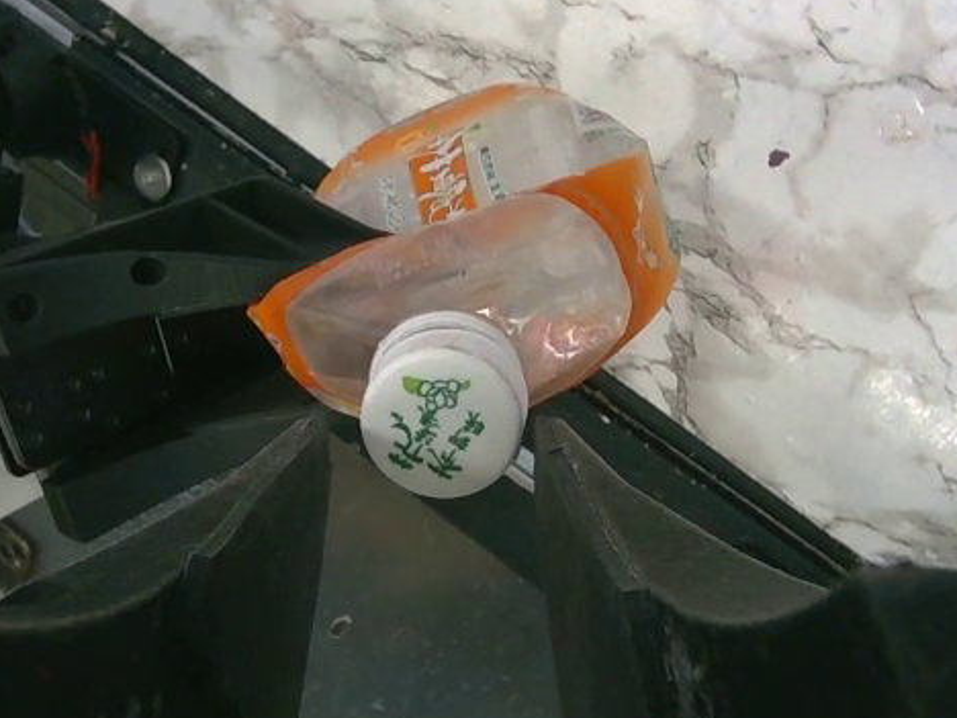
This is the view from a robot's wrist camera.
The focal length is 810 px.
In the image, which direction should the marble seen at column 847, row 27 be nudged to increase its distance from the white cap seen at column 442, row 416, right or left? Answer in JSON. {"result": "right"}
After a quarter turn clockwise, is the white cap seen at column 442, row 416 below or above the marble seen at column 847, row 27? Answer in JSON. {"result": "above"}
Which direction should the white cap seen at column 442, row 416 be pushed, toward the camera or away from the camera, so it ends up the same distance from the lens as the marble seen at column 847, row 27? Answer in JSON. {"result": "away from the camera"}
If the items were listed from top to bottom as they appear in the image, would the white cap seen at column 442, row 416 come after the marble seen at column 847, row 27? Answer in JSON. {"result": "yes"}
